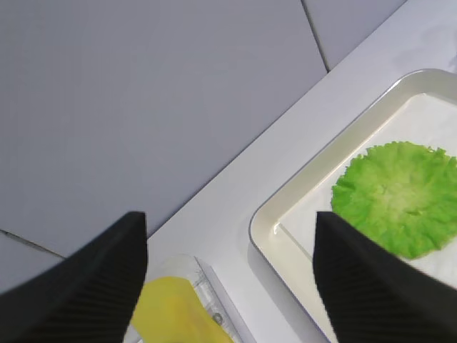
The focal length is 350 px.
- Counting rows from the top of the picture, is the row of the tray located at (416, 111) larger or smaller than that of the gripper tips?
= Smaller.
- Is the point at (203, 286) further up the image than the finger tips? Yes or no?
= No.
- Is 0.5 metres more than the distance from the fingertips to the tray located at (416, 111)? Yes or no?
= Yes.
